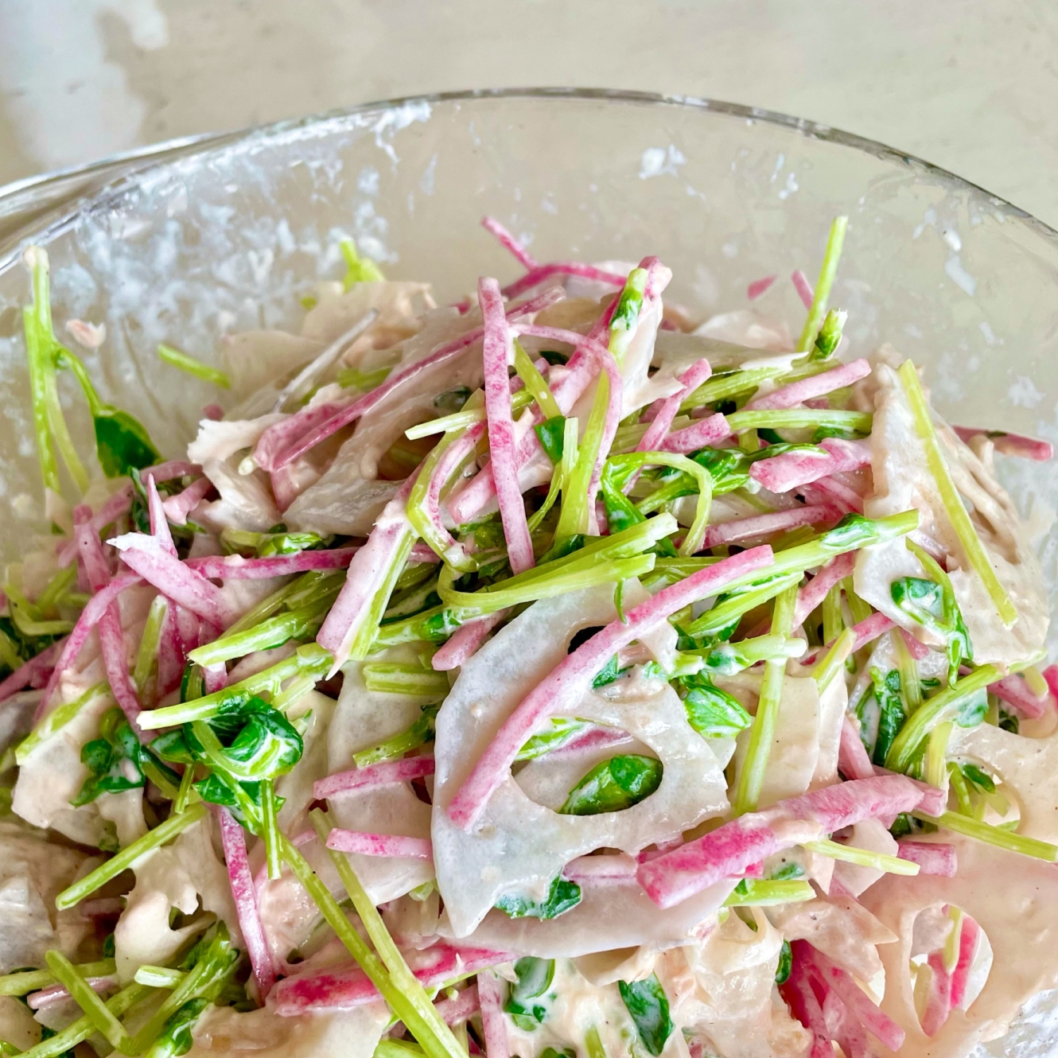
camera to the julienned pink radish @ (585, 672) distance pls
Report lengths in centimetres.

24.6 cm

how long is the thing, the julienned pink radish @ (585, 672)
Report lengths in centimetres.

6.0 cm

